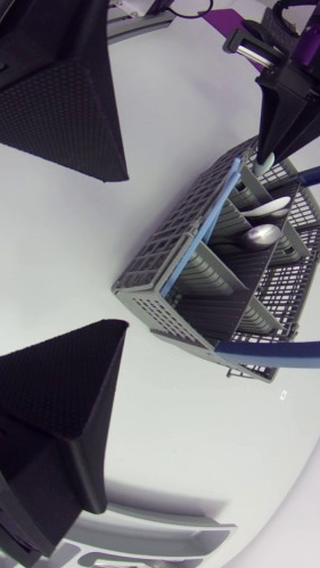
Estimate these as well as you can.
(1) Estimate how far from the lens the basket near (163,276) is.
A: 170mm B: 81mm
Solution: A
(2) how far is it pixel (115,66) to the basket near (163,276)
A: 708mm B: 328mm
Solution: B
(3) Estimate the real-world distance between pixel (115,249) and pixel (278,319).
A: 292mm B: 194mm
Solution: B
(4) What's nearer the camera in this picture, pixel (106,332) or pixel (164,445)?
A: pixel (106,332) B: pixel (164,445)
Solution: A
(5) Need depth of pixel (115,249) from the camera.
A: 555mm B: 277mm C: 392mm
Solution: B
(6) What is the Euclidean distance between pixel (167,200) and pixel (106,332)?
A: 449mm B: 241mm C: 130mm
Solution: B
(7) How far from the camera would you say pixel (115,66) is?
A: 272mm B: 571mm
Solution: A
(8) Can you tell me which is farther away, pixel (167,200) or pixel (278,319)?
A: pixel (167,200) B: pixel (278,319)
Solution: A
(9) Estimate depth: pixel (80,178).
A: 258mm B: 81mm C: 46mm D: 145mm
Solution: A
